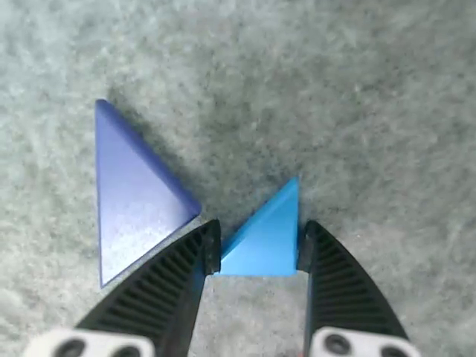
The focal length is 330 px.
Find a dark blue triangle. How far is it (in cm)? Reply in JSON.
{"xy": [144, 204], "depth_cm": 11.3}
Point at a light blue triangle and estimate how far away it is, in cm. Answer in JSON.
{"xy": [262, 249], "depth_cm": 11.7}
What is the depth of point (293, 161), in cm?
11.4
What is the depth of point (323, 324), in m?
0.081
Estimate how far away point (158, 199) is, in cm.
11.2
